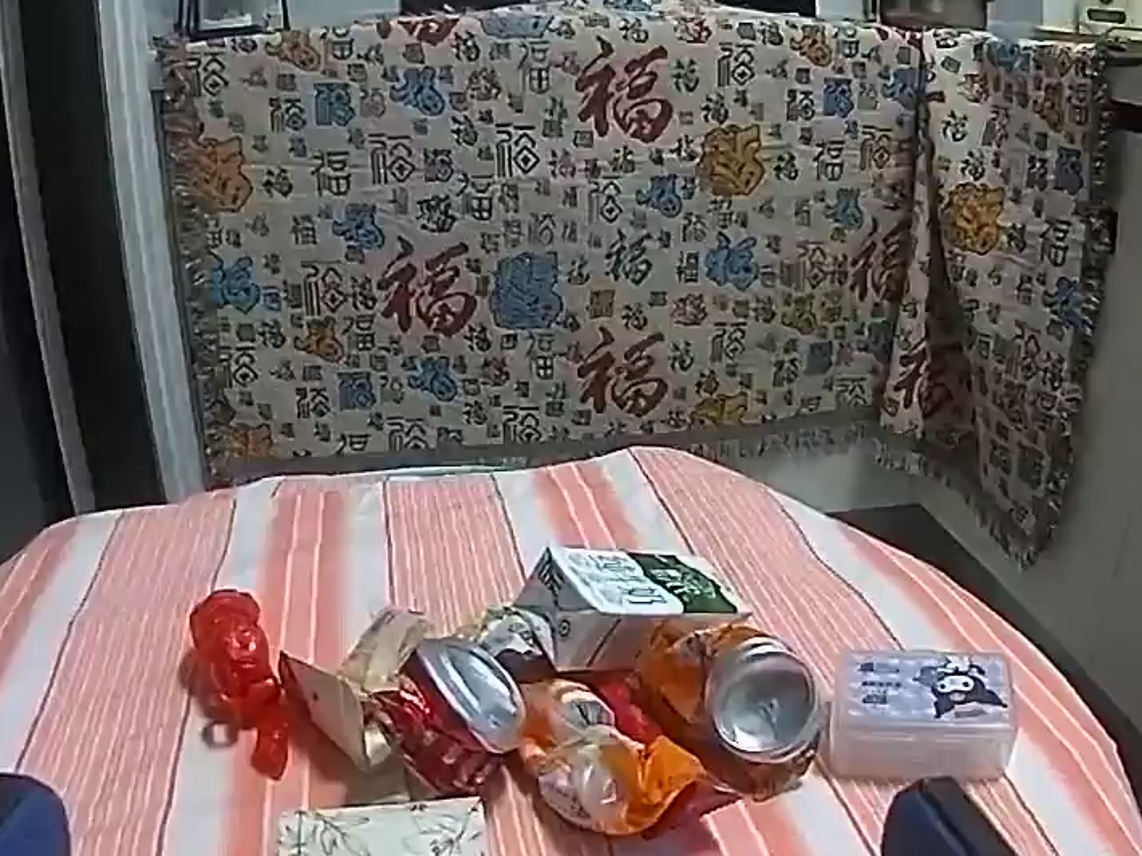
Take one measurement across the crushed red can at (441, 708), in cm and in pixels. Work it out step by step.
Actual size ≈ 5.6 cm
Edges: (402, 674), (504, 761)
Apparent size = √((504 − 402)² + (761 − 674)²) = 134 px
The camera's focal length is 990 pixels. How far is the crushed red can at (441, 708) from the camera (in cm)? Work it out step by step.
Distance from the camera = focal length × actual size ÷ apparent size = 990 × 5.6 ÷ 134 = 41.4 cm
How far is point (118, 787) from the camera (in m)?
0.435
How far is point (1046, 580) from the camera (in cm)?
110.2
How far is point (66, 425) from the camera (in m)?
1.166
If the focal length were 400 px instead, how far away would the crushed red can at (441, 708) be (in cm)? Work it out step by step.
Distance from the camera = focal length × actual size ÷ apparent size = 400 × 5.6 ÷ 134 = 16.7 cm
